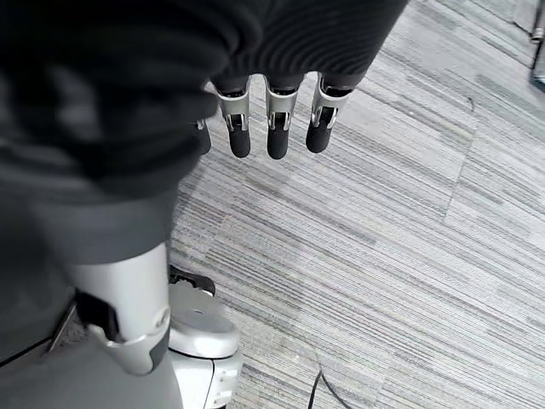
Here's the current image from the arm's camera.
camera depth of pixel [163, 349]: 13.5 centimeters
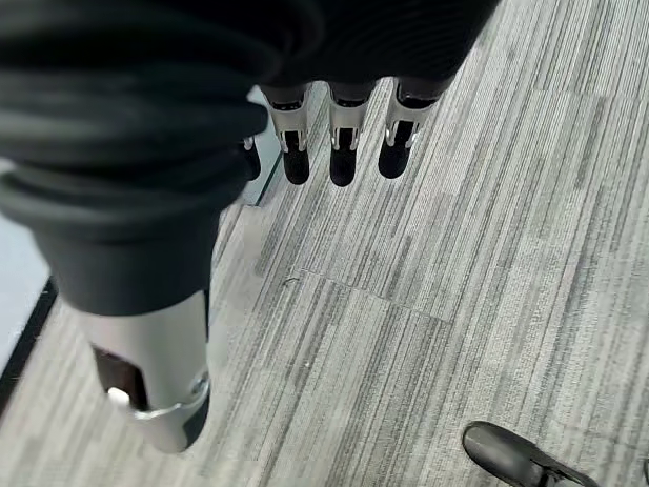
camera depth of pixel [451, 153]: 68.0 centimeters
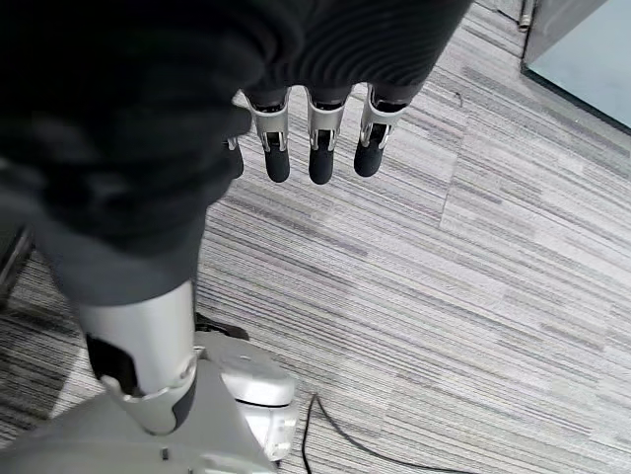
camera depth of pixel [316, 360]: 58.0 centimeters
